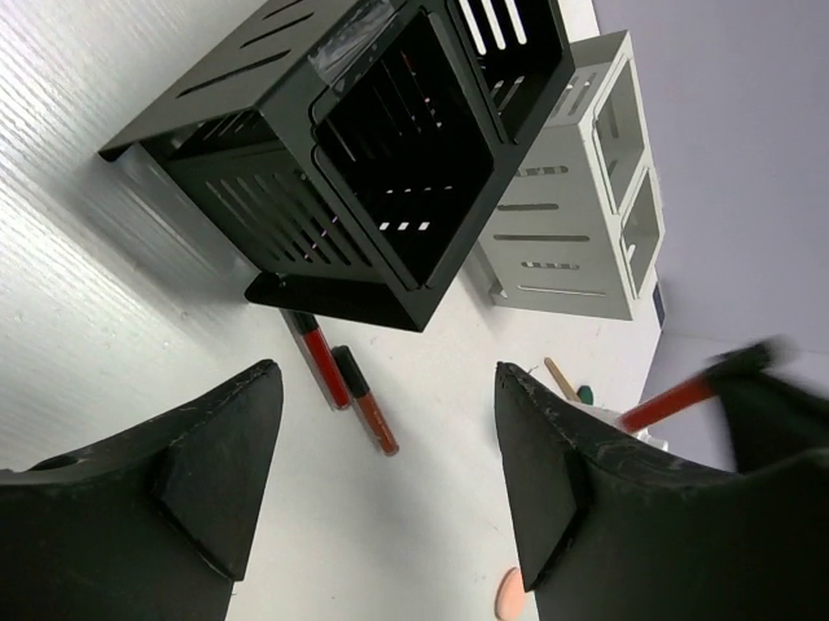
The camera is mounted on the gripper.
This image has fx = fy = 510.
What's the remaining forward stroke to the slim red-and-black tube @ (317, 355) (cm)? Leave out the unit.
10
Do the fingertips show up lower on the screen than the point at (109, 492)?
no
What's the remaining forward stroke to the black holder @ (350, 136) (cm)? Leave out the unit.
16
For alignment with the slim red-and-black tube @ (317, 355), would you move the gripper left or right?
left
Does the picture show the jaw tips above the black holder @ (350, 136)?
no
